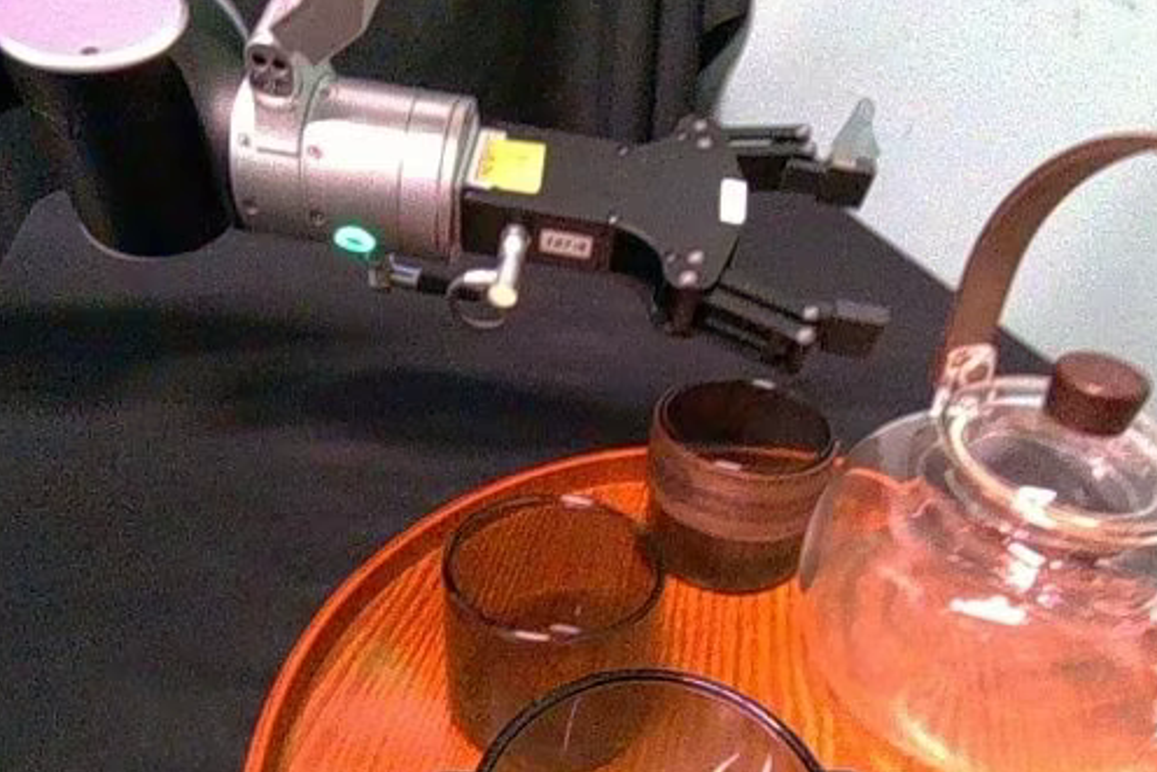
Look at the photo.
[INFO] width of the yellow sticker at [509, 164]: 2 centimetres
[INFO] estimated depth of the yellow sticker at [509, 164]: 32 centimetres
